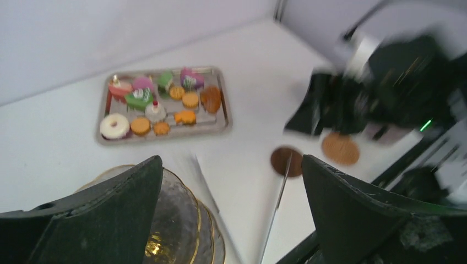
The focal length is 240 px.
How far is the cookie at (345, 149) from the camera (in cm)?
61.8
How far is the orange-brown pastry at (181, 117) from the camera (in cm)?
67.4
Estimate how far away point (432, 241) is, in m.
0.054
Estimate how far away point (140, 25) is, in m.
0.689
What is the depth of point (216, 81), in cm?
74.5
